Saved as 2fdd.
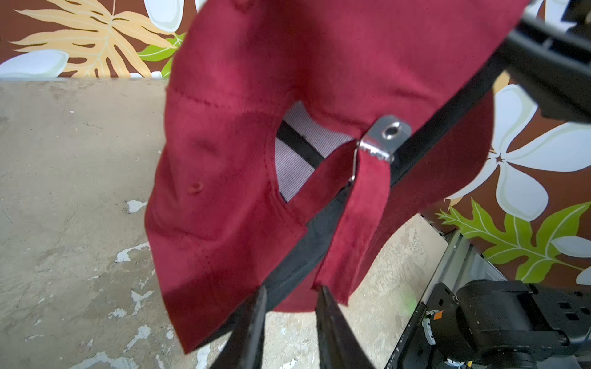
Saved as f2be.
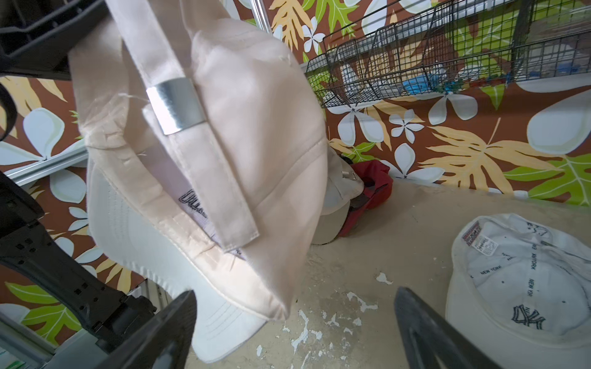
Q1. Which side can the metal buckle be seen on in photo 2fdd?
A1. Right

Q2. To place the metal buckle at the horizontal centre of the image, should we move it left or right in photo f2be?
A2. Right

